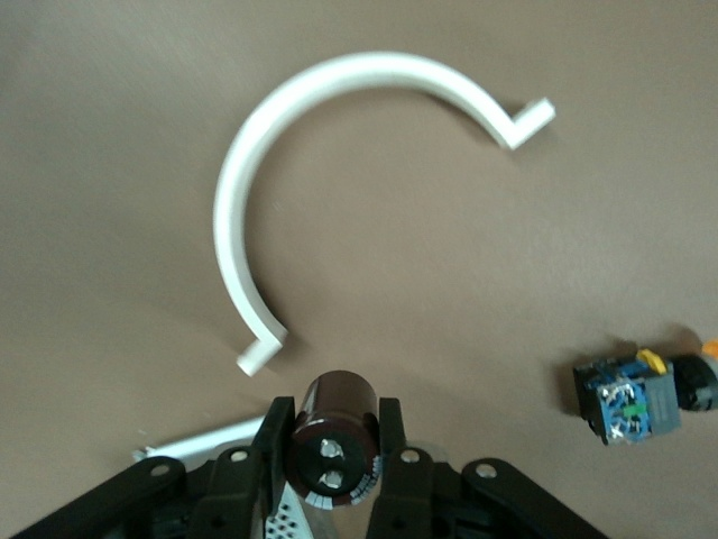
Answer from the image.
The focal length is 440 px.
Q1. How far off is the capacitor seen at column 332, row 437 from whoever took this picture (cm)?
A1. 13.3

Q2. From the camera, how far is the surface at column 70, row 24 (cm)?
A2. 21.4

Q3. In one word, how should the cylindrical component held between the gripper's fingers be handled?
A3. Carefully

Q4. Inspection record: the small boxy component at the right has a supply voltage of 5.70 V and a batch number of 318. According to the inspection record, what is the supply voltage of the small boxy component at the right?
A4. 5.70 V

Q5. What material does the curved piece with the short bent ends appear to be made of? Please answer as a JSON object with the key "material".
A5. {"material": "plastic"}

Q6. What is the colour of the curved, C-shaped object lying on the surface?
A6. The curved object is white.

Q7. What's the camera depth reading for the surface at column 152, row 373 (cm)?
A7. 24.5

